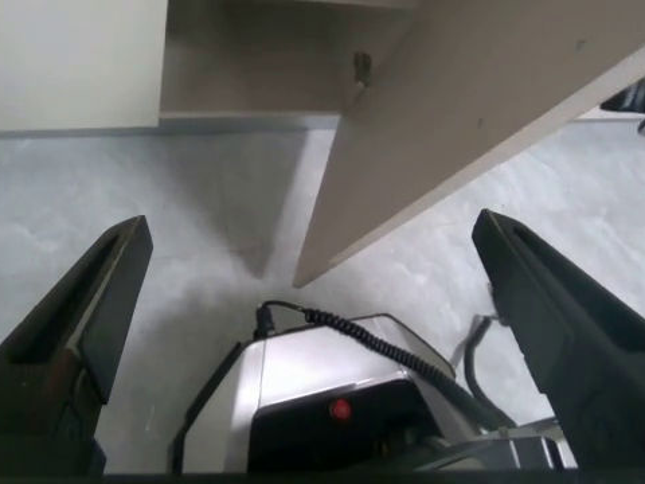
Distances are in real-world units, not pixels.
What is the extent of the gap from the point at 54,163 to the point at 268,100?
1.406 feet

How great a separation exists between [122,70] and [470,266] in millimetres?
879

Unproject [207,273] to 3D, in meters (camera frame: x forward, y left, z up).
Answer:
(0.861, 0.232, -0.064)

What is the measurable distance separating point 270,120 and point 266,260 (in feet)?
0.947

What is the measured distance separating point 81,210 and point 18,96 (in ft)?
0.783

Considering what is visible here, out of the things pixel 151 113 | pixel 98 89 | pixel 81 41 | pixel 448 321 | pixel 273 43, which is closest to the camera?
pixel 81 41

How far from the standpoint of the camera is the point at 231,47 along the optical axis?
85.8 centimetres

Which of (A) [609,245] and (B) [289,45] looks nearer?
(B) [289,45]

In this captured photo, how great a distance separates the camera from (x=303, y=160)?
3.323ft

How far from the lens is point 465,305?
1.081m

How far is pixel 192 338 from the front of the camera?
0.819 meters

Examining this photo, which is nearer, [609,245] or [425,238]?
[425,238]

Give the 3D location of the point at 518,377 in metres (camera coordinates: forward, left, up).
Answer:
(1.075, -0.460, -0.321)

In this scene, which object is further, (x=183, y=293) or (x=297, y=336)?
(x=183, y=293)

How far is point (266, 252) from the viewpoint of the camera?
3.032 feet

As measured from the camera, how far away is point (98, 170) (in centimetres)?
82.1

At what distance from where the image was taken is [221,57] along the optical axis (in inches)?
33.27

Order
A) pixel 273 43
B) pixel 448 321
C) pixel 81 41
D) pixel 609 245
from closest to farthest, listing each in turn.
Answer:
pixel 81 41 < pixel 273 43 < pixel 448 321 < pixel 609 245

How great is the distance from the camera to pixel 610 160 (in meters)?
1.456

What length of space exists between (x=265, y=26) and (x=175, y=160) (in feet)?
1.096

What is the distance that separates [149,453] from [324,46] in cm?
87.3

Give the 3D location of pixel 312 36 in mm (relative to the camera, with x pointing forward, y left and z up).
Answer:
(933, 23, 434)

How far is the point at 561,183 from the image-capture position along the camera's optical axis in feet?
4.383
